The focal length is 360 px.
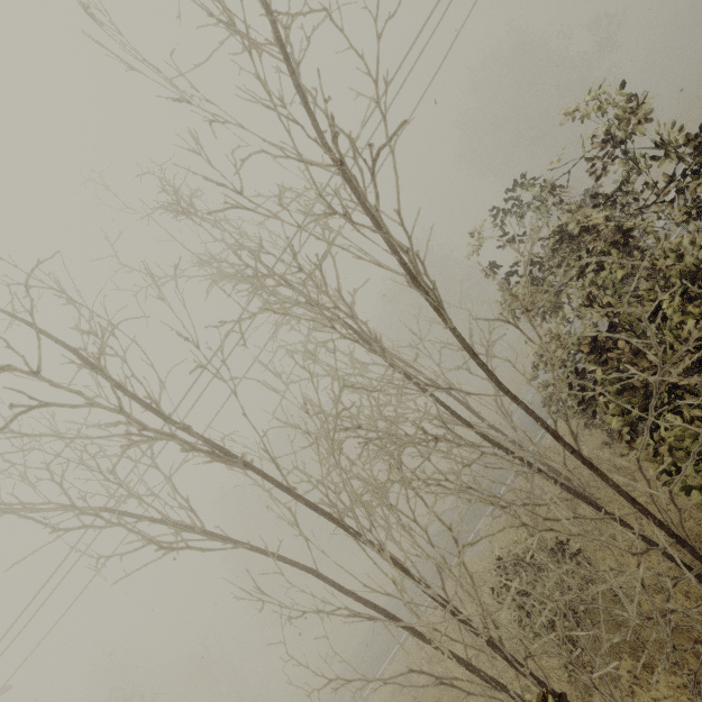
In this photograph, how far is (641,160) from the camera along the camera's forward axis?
3266 centimetres

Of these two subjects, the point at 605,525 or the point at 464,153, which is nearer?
the point at 605,525

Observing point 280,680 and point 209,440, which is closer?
point 209,440

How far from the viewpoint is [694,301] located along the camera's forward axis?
4.28 meters

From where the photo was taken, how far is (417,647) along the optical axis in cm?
1268

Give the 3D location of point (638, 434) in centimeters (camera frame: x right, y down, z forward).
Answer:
(424, 123, 529)

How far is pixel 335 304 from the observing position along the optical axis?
5301 mm

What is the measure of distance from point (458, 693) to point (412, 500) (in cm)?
2817

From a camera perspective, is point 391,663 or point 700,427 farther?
point 391,663

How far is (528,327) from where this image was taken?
29417 mm

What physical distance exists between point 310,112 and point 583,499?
6084 mm

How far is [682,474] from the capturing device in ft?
12.3

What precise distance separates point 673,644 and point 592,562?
490cm

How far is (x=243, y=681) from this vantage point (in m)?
30.6

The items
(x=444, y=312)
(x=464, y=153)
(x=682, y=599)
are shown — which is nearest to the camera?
(x=444, y=312)

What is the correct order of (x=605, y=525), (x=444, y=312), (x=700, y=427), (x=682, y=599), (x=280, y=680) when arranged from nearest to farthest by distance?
(x=444, y=312)
(x=700, y=427)
(x=682, y=599)
(x=605, y=525)
(x=280, y=680)
